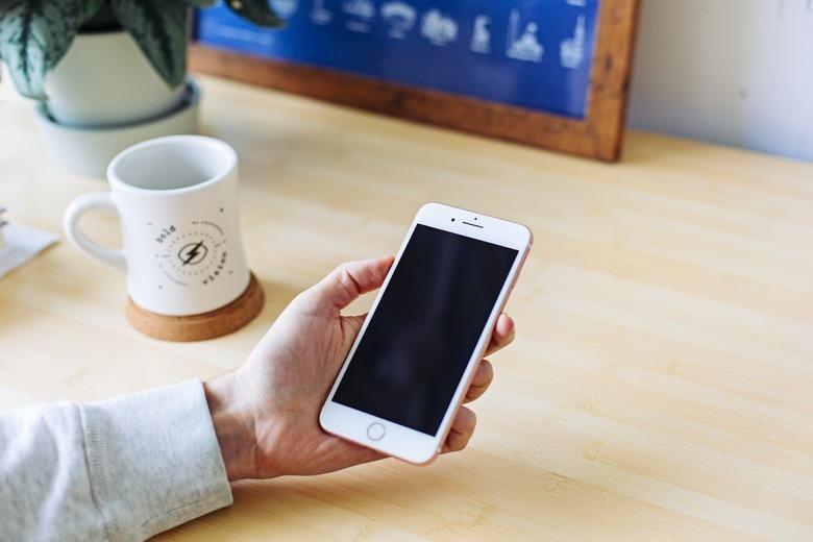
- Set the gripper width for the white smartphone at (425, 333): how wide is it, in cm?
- 6.9 cm
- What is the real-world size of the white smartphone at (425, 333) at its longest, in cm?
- 15.2 cm
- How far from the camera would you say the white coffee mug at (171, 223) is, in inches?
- 35.0 in
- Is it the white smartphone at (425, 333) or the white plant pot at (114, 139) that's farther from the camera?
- the white plant pot
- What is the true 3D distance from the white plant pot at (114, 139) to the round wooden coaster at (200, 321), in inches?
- 9.0 in
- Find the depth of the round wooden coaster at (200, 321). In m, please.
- 0.926 m
